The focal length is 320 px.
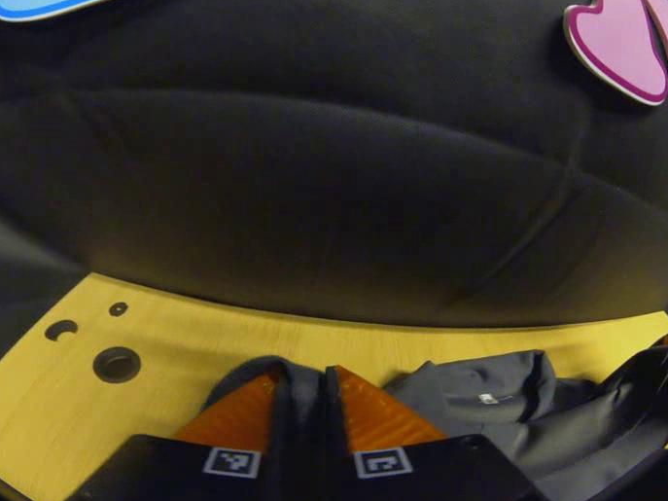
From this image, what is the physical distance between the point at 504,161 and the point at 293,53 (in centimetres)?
13.3

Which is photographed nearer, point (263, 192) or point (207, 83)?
point (207, 83)

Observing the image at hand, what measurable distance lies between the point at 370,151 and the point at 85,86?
0.605ft

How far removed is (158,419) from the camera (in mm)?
197

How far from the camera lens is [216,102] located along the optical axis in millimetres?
137

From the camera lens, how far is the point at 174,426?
0.642ft

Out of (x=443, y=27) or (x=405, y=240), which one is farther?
(x=405, y=240)

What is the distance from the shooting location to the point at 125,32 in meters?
0.10

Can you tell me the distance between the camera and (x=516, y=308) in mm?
298

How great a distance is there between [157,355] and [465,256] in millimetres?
299

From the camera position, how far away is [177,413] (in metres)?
0.21

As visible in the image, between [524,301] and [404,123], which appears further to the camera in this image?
[524,301]

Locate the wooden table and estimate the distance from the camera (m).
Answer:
(77,399), 0.183 m

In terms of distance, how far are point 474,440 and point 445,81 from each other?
16.6cm

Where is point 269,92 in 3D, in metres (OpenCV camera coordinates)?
(-0.031, -0.089, 0.134)

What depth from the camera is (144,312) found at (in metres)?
0.30

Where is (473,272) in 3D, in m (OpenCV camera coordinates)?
(0.115, 0.022, 0.239)

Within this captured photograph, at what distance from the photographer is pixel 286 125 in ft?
0.49

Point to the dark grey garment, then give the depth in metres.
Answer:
[524,419], 0.228 metres
